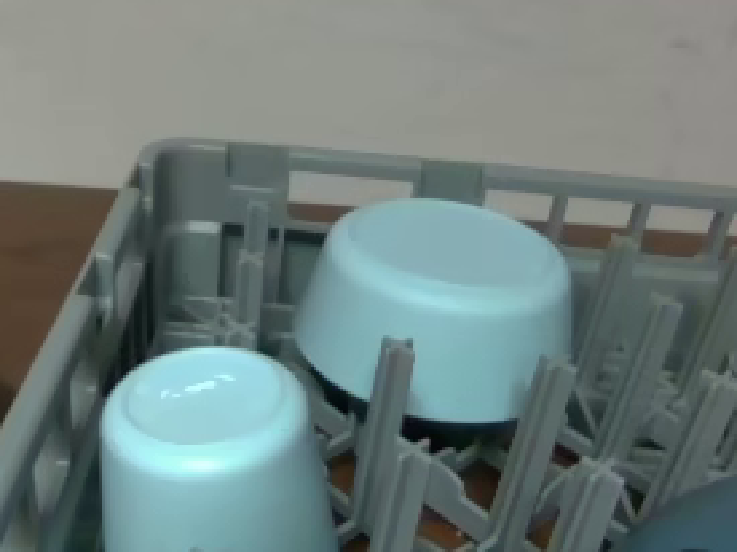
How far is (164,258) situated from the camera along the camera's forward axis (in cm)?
42.2

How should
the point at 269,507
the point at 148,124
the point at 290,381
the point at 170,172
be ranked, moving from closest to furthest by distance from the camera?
the point at 269,507 → the point at 290,381 → the point at 170,172 → the point at 148,124

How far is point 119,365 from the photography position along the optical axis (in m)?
0.336

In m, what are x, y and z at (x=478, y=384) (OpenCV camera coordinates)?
(0.040, 0.041, 0.335)

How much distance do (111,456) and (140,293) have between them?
0.167 meters

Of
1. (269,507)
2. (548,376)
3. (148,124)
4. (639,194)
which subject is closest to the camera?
(269,507)

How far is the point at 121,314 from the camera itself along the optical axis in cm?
33.9

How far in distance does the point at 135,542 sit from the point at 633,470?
0.232 meters

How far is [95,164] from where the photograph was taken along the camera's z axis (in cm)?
59.6

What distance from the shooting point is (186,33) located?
0.562m

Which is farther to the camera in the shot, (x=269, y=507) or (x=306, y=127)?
(x=306, y=127)

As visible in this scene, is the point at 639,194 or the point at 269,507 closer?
the point at 269,507

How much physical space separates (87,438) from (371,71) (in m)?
0.373

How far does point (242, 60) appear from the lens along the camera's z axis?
0.574m

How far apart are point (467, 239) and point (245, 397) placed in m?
0.164

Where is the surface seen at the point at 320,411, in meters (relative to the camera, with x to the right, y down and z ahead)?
(-0.021, 0.057, 0.368)

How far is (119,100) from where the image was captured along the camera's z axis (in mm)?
578

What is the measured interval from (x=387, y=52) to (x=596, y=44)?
5.20 inches

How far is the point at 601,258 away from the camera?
0.436 metres

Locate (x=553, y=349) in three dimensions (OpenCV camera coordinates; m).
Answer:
(0.070, 0.029, 0.354)

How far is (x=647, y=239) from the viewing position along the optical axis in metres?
0.504

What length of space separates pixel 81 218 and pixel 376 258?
0.960ft

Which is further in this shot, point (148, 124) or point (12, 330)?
point (148, 124)
